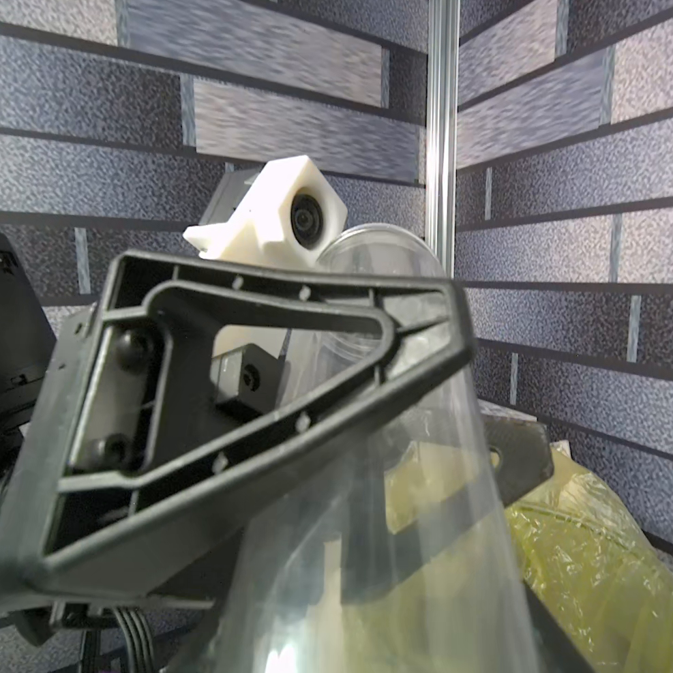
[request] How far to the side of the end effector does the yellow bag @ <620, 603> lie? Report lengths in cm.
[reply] right: 19.8 cm
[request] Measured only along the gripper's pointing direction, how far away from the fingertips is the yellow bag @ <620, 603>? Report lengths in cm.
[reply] around 18.2 cm
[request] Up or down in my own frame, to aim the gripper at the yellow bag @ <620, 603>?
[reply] down
